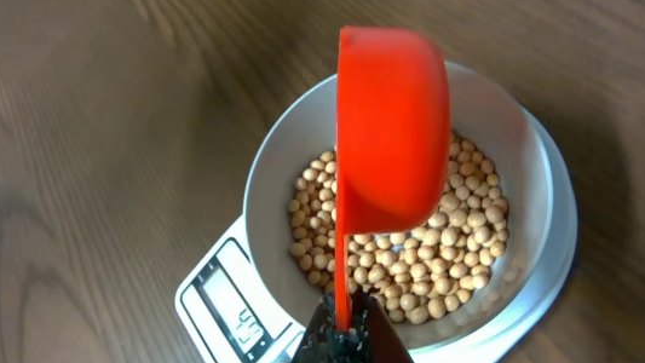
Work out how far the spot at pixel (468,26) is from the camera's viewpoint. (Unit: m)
0.26 metres

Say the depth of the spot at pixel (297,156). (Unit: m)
0.19 metres

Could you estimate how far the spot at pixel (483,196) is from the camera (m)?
0.17 metres

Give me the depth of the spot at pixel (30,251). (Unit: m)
0.34 metres

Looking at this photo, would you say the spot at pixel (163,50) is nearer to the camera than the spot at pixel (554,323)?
No

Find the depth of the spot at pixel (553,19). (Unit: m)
0.24 metres

